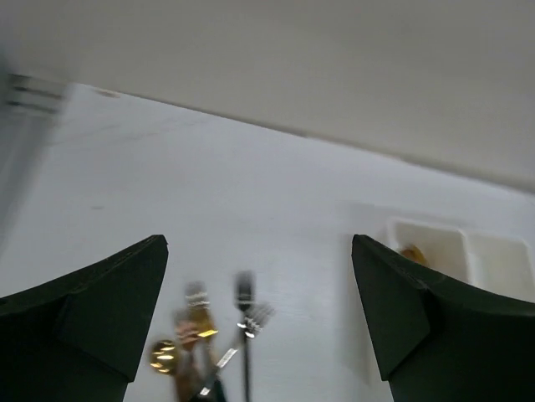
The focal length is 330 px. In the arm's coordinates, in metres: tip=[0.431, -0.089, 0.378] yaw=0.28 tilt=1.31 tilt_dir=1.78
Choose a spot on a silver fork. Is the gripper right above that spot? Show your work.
Silver fork: at (257, 317)
Spot straight below the gripper: (199, 313)
Error right in the image ≈ 0.087 m
Error up in the image ≈ -0.003 m
Image right, in the arm's axes = (cos(yaw), sin(yaw)) = (cos(0.28), sin(0.28)) = (0.961, 0.276)
Image up, in the arm's axes = (-sin(yaw), cos(yaw)) = (-0.276, 0.961)
Move = error right × image right + error up × image up = 0.087 × (0.961, 0.276) + (-0.003) × (-0.276, 0.961) = (0.084, 0.021) m
Target = tip + move = (0.431, -0.089) + (0.084, 0.021) = (0.515, -0.068) m
Distance to move = √(0.084² + 0.021²) = 0.087 m
Lined up (within 0.02 m)? 0.087 ≥ 0.02, so no
